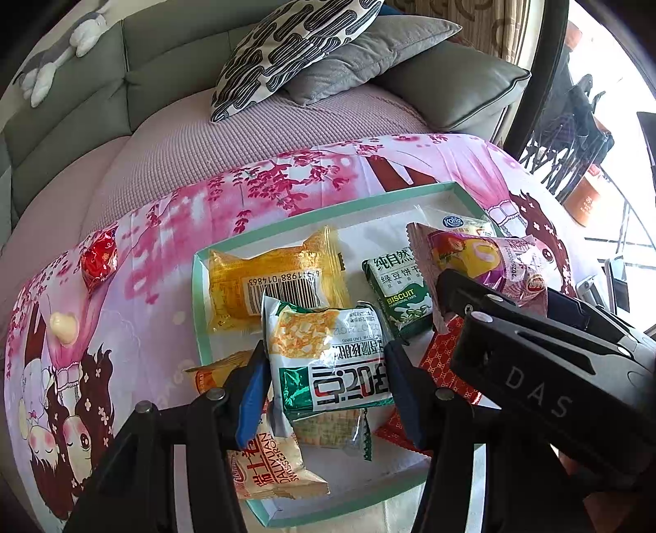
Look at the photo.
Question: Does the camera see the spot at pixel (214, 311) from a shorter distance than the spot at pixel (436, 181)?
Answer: Yes.

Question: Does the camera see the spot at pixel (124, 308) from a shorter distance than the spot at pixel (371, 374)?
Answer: No.

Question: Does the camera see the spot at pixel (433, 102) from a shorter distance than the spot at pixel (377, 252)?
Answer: No.

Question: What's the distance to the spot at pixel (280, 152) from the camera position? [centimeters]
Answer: 33.2 cm.

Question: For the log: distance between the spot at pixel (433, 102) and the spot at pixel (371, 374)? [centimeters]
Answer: 50.8 cm.

